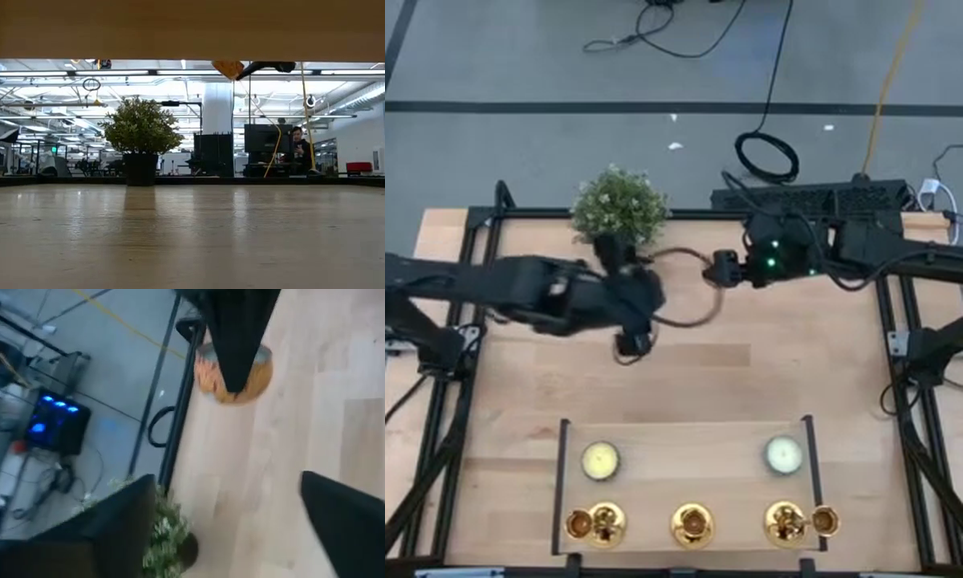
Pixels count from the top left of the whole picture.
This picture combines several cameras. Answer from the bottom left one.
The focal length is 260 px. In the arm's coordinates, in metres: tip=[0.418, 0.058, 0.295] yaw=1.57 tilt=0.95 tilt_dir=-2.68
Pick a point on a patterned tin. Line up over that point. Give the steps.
Patterned tin: at (258, 376)
Going straight down, the gripper lands at: (332, 537)
Offset right in the image ≈ 0.003 m
Offset up in the image ≈ 0.094 m
Image right, in the arm's axes = (cos(yaw), sin(yaw)) = (cos(1.57), sin(1.57)) = (0.001, 1.000)
Image up, in the arm's axes = (-sin(yaw), cos(yaw)) = (-1.000, 0.001)
Move = offset right * image right + offset up * image up = 0.003 * (0.001, 1.000) + 0.094 * (-1.000, 0.001) = (-0.094, 0.003) m
New position = tip + move = (0.418, 0.058) + (-0.094, 0.003) = (0.324, 0.061) m
Distance to move = sqrt((-0.094)^2 + 0.003^2) = 0.094 m
Lined up before the move (within 0.02 m)? 0.094 >= 0.02, so no
